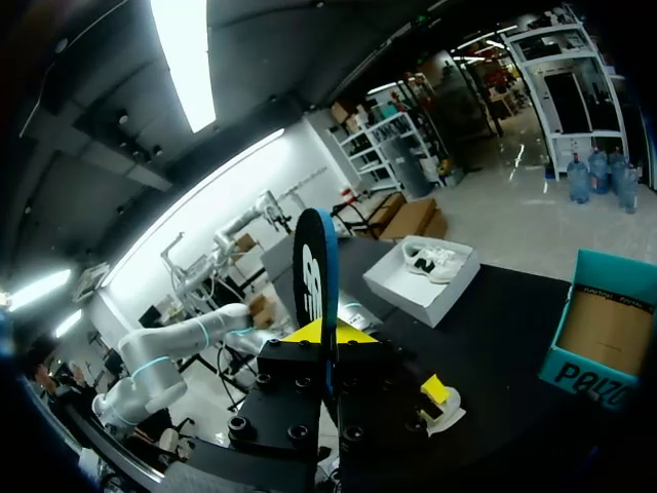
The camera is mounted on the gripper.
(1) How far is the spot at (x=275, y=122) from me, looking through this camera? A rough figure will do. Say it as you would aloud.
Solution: Fifteen feet.
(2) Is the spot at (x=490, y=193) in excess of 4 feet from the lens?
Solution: Yes.
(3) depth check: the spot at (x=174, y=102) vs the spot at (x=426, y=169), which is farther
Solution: The spot at (x=426, y=169).
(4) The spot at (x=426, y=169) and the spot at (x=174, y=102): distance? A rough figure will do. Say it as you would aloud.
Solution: Fourteen feet.
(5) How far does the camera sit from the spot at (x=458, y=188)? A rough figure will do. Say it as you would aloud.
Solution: Ten feet.
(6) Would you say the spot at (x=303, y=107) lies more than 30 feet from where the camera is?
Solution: No.
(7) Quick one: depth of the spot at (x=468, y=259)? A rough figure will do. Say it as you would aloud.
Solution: Two feet.
